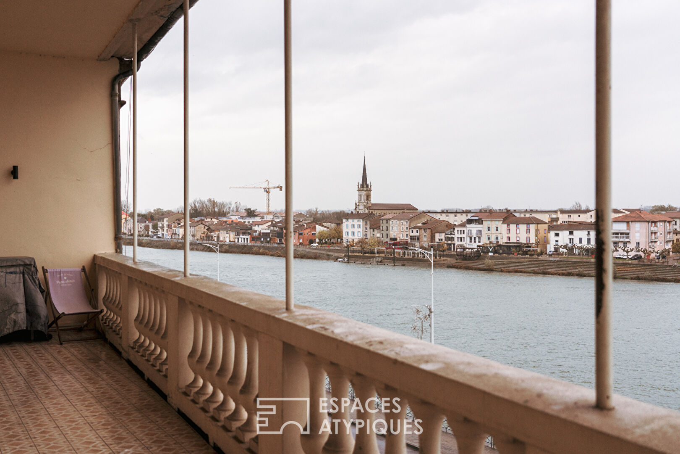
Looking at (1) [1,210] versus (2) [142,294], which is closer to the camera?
(2) [142,294]

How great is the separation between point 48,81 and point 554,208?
4942 mm

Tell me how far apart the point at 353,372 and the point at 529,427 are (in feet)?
1.86

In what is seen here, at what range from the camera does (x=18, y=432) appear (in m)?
2.50

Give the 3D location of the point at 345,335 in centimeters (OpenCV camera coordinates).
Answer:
(2, 29, 135)

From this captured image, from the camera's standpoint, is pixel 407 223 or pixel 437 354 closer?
pixel 437 354

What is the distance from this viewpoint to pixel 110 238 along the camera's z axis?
5.22m

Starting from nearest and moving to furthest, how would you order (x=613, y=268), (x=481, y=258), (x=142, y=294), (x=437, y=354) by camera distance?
1. (x=613, y=268)
2. (x=437, y=354)
3. (x=481, y=258)
4. (x=142, y=294)

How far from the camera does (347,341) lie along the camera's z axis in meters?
1.30

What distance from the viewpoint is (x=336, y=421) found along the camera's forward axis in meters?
1.42

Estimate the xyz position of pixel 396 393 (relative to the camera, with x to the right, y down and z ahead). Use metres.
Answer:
(0.13, 0.39, 1.17)

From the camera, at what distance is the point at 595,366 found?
2.71 feet

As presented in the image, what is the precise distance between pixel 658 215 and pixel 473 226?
1.61m

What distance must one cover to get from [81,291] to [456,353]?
15.3 ft

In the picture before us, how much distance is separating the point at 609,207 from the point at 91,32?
4629 millimetres

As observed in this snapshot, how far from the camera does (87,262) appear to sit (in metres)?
5.11

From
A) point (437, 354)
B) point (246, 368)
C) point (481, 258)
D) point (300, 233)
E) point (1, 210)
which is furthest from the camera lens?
point (1, 210)

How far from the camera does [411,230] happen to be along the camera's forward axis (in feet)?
10.5

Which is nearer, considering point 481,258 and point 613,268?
point 613,268

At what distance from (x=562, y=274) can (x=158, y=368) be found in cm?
239

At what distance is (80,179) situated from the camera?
16.6 feet

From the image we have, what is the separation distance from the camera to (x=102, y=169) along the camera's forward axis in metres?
5.18

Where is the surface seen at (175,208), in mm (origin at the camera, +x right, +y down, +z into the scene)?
(-1127, -125, 3445)
